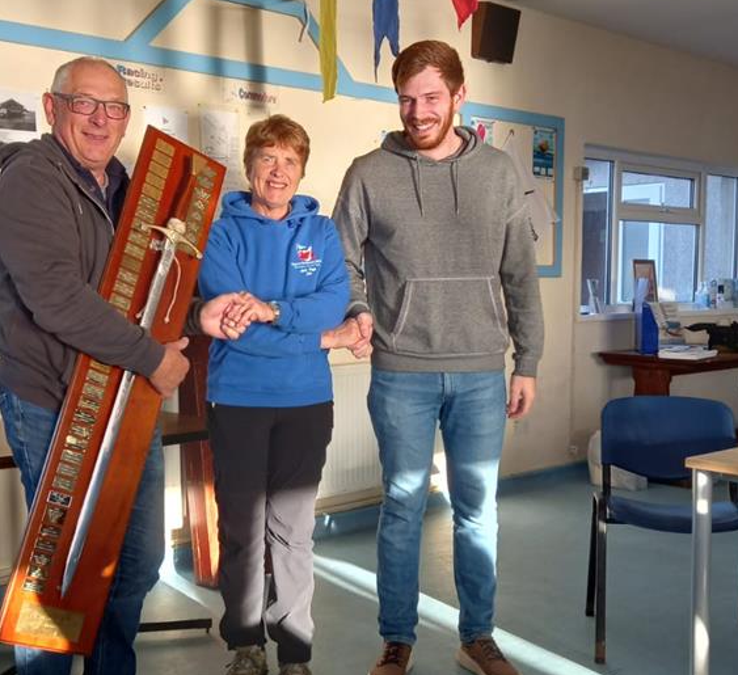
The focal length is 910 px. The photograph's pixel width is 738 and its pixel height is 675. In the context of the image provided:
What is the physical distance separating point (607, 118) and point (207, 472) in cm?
336

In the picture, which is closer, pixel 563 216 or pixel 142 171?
pixel 142 171

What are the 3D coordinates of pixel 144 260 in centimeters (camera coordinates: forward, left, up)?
(188, 47, 16)

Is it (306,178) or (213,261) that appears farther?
(306,178)

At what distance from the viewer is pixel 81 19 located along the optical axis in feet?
10.6

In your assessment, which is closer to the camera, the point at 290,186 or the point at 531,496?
the point at 290,186

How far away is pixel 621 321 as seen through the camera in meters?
5.55

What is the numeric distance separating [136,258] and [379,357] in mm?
753

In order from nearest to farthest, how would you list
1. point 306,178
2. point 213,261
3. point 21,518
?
point 213,261 → point 21,518 → point 306,178

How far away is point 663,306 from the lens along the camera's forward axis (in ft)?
18.2

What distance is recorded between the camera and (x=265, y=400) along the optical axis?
2.17m

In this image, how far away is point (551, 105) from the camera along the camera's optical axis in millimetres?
5049

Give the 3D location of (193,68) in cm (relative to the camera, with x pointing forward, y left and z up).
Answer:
(355, 68, 104)

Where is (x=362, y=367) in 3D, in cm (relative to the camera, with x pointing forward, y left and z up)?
(413, 3, -14)

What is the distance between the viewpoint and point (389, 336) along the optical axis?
235 cm

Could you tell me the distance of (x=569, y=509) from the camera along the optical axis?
4.50 metres

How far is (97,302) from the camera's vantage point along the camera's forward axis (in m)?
1.73

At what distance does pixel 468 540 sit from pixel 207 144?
6.44 feet

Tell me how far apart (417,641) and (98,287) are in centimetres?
156

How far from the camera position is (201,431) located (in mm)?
2784

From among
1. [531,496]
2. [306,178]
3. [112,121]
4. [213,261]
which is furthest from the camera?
[531,496]

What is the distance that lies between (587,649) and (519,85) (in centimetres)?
313

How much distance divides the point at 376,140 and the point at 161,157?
2.37 m
